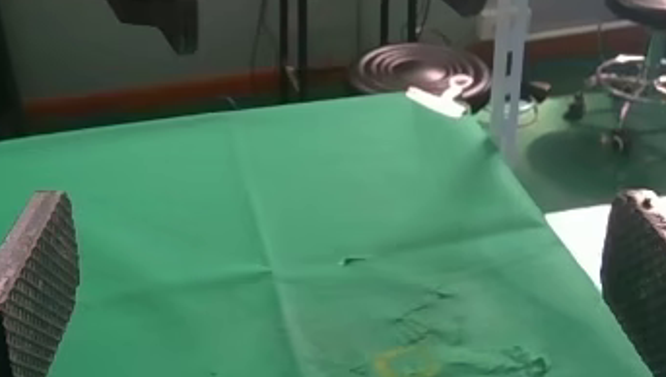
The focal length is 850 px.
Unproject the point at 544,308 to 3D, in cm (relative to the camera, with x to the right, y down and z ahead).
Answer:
(16.3, 9.3, 66.9)

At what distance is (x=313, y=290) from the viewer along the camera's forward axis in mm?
690

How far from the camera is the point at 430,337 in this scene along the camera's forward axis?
2.112 ft

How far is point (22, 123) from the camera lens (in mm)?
2319

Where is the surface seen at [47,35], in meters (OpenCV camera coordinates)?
(-0.816, -0.435, 2.369)

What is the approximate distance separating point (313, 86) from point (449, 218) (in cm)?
183.4

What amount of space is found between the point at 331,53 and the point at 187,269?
1932 mm

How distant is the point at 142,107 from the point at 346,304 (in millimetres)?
1993

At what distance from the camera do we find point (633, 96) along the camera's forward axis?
2.412 meters

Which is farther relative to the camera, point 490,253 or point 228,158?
point 228,158

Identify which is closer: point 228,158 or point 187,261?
point 187,261

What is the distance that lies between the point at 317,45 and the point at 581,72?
90.0 centimetres

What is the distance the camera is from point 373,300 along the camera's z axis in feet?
2.222

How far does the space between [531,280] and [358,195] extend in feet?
0.606

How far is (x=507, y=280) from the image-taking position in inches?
27.38

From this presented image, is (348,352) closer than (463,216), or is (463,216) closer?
(348,352)

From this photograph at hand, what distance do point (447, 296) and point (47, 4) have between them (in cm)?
196.6

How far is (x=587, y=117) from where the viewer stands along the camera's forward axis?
257.3 cm

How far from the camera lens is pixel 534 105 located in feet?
8.605

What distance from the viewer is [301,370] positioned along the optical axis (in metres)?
0.618

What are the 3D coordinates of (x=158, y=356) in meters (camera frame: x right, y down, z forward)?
(-0.131, 0.125, 0.629)
